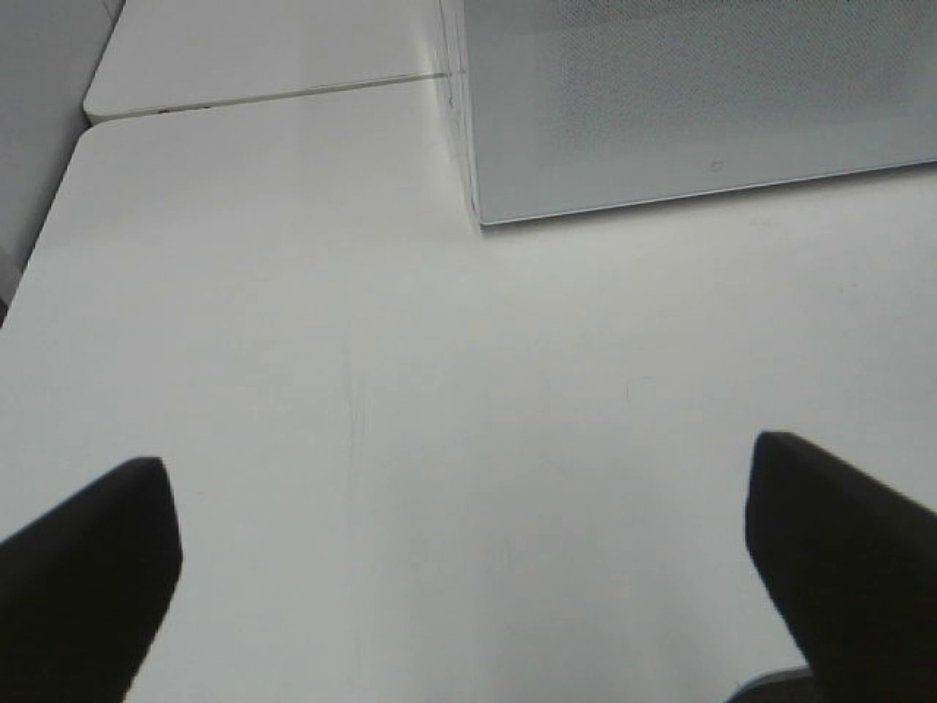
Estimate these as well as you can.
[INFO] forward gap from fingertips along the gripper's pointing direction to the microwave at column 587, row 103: 15 in
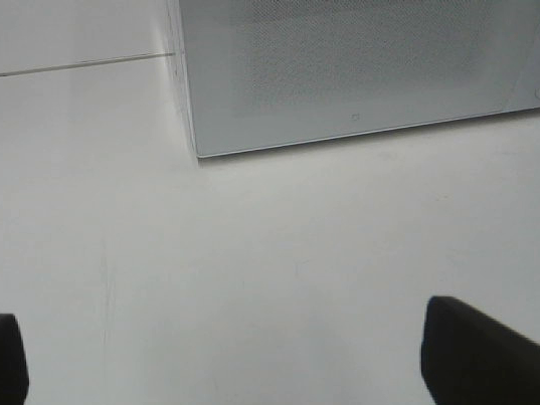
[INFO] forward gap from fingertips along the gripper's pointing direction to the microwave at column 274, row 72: 15 in
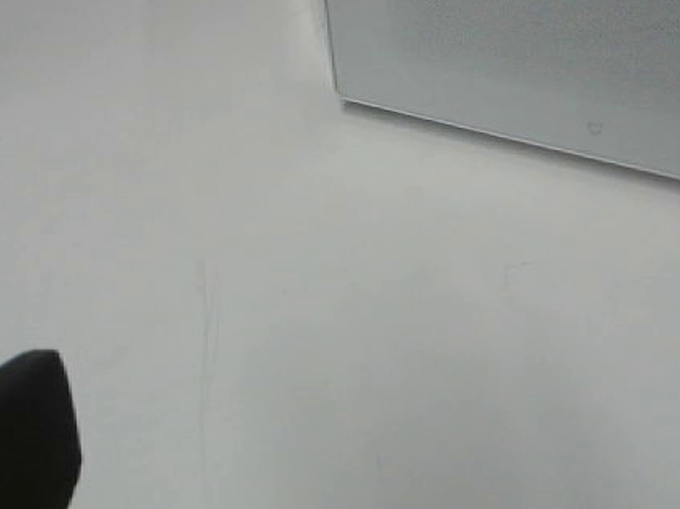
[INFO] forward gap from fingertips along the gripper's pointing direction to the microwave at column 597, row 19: 12 in
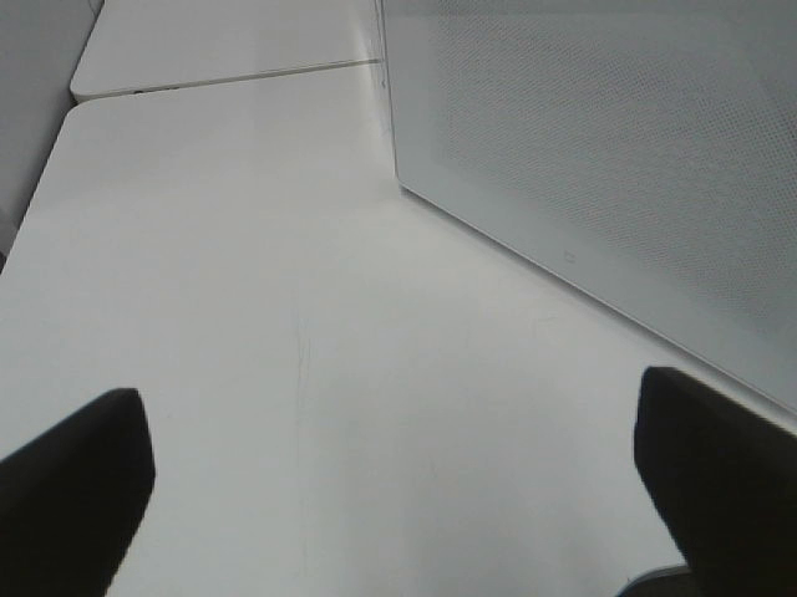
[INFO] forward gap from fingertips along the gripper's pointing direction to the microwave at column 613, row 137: 10 in
